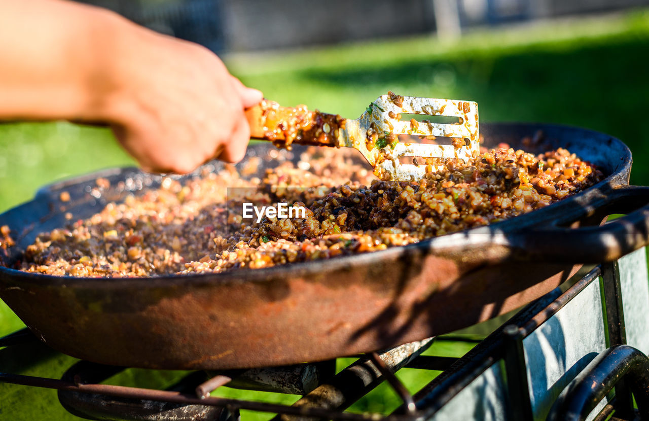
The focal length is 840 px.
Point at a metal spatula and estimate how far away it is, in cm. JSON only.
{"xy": [376, 131], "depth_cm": 69.6}
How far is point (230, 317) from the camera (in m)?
0.57
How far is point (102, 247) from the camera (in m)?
0.78
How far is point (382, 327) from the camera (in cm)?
58.3
